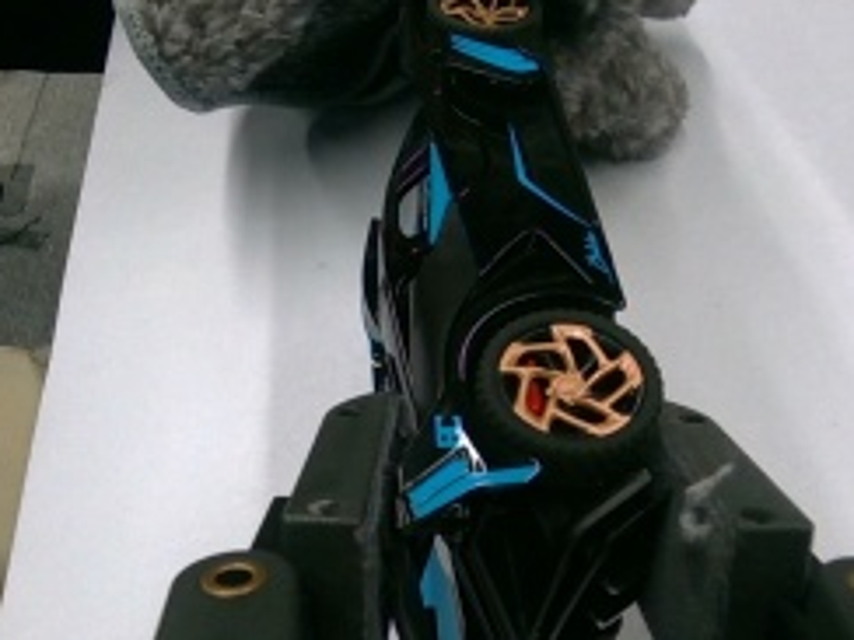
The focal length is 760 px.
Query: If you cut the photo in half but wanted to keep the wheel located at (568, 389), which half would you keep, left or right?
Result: Right
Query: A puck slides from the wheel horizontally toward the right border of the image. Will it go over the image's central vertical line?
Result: No
